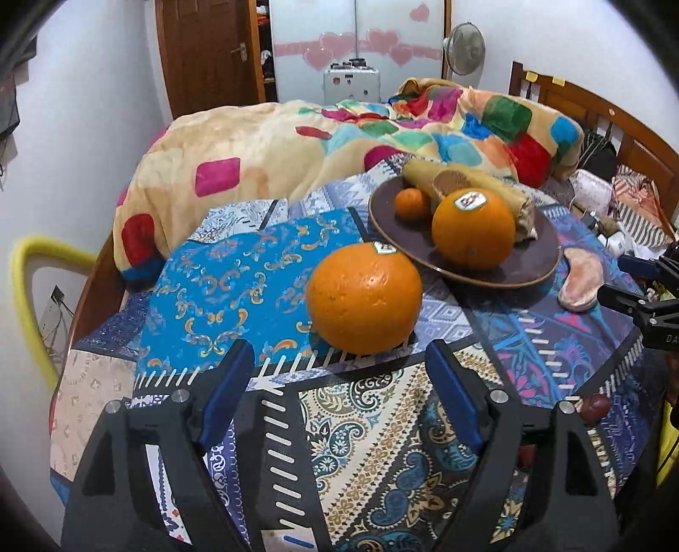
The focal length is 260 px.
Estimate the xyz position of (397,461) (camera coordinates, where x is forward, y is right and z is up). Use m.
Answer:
(0.104, 0.029, -0.094)

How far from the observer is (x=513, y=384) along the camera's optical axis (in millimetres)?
124

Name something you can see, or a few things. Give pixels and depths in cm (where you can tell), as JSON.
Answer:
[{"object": "small dark red fruit", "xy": [596, 406]}, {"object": "dark brown plate", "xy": [526, 272], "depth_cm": 17.1}, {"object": "colourful blanket", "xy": [340, 140], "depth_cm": 43.3}, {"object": "large orange", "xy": [364, 298], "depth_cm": 11.9}]

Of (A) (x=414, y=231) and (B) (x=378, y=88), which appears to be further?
(B) (x=378, y=88)

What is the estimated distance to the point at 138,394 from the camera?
5.07 inches

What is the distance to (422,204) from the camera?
21.3cm

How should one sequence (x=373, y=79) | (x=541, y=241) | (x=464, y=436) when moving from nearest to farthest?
(x=464, y=436)
(x=541, y=241)
(x=373, y=79)

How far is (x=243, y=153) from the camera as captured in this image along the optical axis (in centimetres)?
44.3

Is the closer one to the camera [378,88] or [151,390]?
[151,390]

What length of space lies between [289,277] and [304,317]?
4.0cm

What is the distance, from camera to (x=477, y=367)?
5.40 inches

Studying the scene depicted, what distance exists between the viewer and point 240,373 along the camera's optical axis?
0.306 ft

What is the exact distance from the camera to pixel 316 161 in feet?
1.45

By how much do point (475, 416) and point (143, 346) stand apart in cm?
22.2

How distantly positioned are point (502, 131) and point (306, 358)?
0.77 meters

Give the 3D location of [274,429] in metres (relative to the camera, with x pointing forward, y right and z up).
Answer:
(0.120, -0.035, -0.084)

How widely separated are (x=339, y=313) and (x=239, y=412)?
0.274 feet

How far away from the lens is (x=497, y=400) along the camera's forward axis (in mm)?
65
